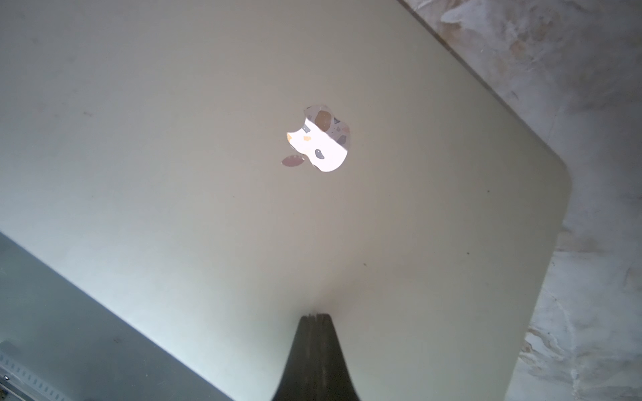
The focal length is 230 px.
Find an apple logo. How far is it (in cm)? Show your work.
Position in the image: (319, 142)
Opposite edges: (288, 132), (349, 143)
Apparent size = √((349 − 288)² + (143 − 132)²) = 62 px
True size ≈ 3.1 cm
Depth = focal length × true size ÷ apparent size = 230 × 3.1 ÷ 62 = 11.5 cm
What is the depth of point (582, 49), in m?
0.145
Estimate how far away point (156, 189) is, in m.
0.092
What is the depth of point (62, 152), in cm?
8.5
